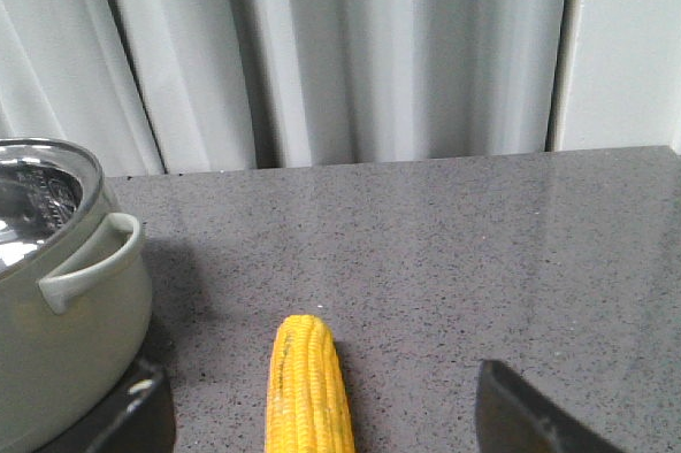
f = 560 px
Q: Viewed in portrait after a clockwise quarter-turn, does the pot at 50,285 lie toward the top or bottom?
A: top
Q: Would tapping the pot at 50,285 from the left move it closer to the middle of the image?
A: yes
